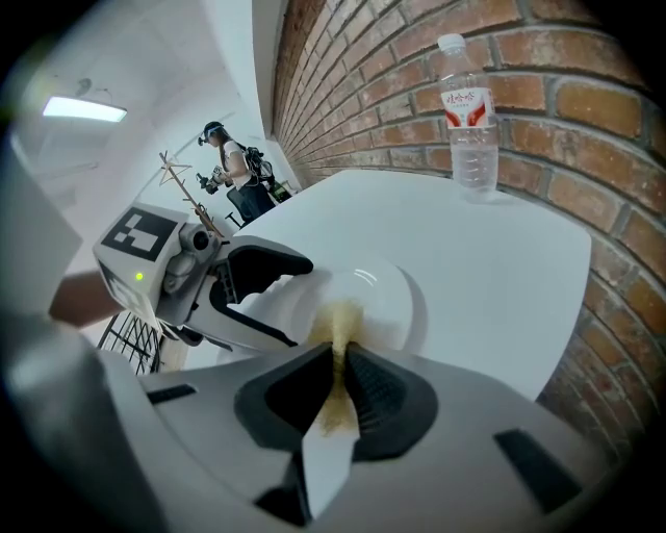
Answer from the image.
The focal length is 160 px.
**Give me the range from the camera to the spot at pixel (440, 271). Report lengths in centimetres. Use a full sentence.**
Relative to the camera, the spot at pixel (440, 271) sits at a depth of 13.9 cm.

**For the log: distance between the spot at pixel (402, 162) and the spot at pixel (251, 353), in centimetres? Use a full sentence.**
The vector from the spot at pixel (402, 162) to the spot at pixel (251, 353) has a length of 48.4 cm.

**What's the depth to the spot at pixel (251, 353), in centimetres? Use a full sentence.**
In this image, the depth of the spot at pixel (251, 353) is roughly 10.6 cm.

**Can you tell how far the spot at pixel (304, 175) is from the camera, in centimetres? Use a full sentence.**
The z-distance from the camera to the spot at pixel (304, 175) is 159.8 cm.

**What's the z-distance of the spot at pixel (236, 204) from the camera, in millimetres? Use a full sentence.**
Seen from the camera, the spot at pixel (236, 204) lies at a depth of 2140 mm.

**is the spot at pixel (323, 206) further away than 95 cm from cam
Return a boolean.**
false

